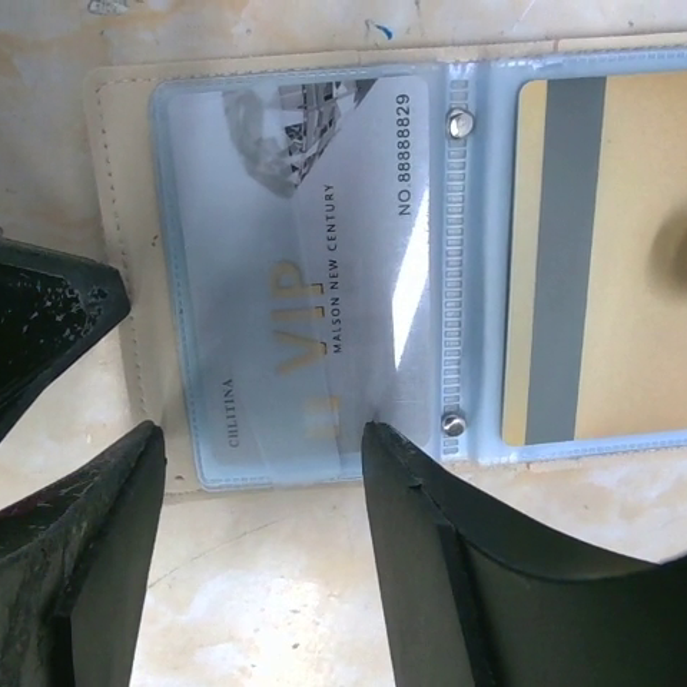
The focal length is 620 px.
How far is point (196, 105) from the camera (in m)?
0.136
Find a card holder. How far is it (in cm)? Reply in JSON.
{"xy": [440, 242], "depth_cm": 14.8}
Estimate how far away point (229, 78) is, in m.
0.134
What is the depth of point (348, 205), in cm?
14.4
